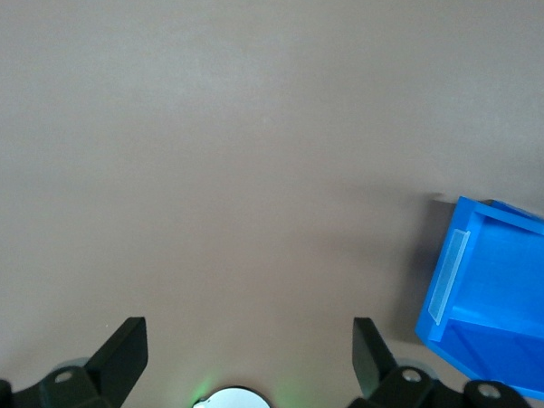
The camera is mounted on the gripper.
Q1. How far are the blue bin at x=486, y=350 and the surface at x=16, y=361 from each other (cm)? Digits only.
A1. 90.7

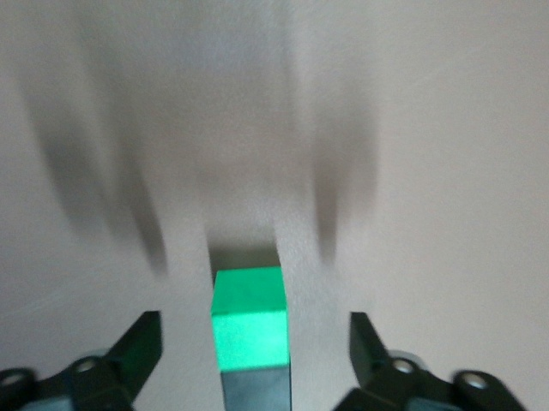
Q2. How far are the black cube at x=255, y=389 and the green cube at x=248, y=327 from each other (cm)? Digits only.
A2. 4.1

